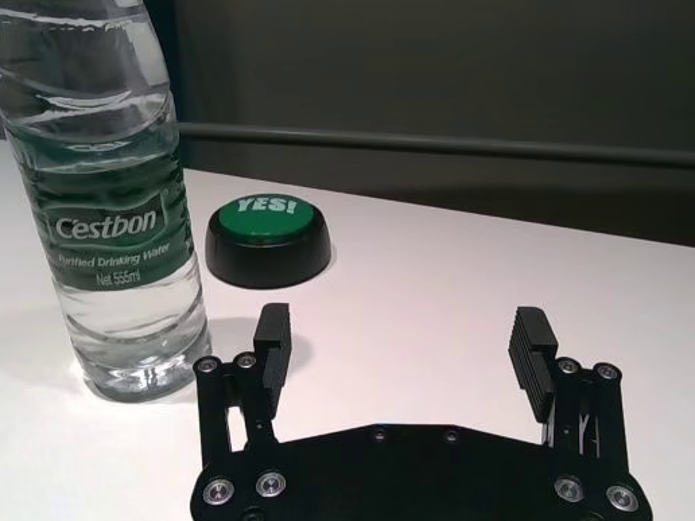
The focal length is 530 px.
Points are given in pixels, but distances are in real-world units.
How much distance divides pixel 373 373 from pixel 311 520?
18.7cm

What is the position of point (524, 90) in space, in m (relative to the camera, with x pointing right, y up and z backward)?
(0.289, 0.277, -0.850)

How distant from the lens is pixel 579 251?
0.394m

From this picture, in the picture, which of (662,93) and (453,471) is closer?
(453,471)

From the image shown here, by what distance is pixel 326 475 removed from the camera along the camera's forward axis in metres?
0.106

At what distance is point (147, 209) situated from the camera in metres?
0.221

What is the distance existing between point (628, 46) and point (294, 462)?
2.918 ft

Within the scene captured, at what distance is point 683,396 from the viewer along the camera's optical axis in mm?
266

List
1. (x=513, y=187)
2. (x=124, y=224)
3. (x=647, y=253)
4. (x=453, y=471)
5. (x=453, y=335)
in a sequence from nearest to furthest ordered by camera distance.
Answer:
(x=453, y=471) → (x=124, y=224) → (x=453, y=335) → (x=647, y=253) → (x=513, y=187)

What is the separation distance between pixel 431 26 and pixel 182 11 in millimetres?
417

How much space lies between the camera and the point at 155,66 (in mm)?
209

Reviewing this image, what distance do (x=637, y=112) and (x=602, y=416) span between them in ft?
2.820

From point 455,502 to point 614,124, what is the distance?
90.3 cm

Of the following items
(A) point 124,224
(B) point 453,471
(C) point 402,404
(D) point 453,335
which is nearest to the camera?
(B) point 453,471

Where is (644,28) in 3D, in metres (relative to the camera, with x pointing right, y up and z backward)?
(0.446, 0.348, -0.771)

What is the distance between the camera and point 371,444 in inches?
4.41

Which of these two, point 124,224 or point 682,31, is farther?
point 682,31

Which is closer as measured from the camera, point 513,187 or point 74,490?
point 74,490

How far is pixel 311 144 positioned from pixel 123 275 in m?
0.534

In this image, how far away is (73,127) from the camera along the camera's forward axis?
0.194 metres

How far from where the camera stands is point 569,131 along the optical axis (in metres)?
0.872

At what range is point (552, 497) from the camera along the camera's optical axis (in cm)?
10.0

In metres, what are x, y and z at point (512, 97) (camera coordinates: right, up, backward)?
(0.272, 0.268, -0.860)
